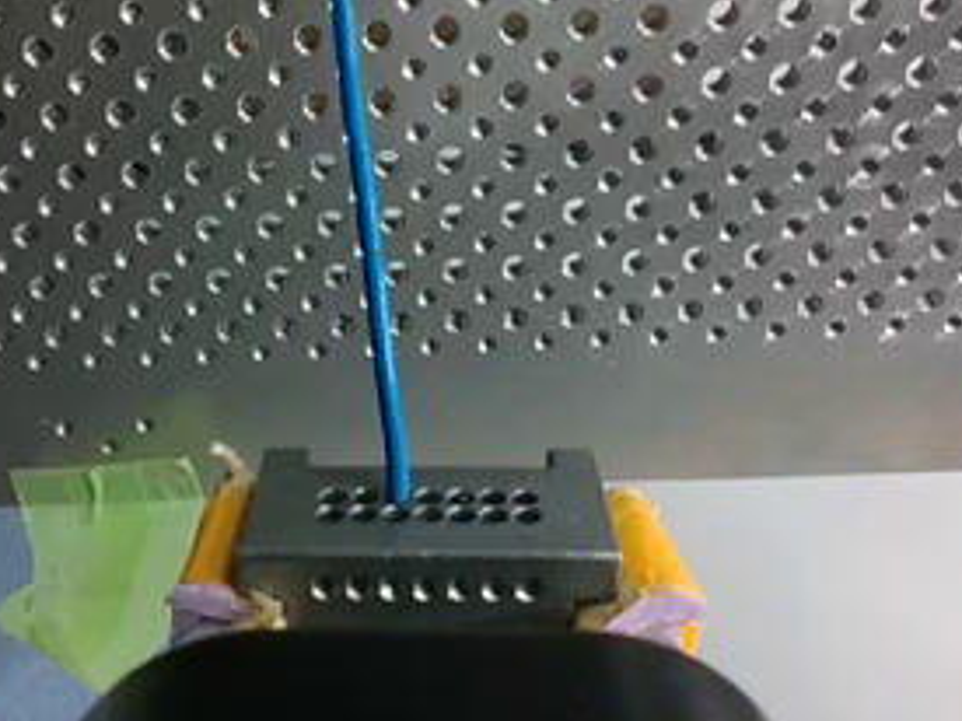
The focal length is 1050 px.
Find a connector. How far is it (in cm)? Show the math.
Pixel: (425, 530)
Edge pixels: (239, 539), (613, 539)
Apparent span = 613 - 239 = 374 px
True span ≈ 4.0 cm
Distance = focal length · true span / apparent span = 1050 · 4.0 / 374 = 11.2 cm
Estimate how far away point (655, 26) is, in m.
0.304
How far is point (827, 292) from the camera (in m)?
0.350
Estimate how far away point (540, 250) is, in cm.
34.3
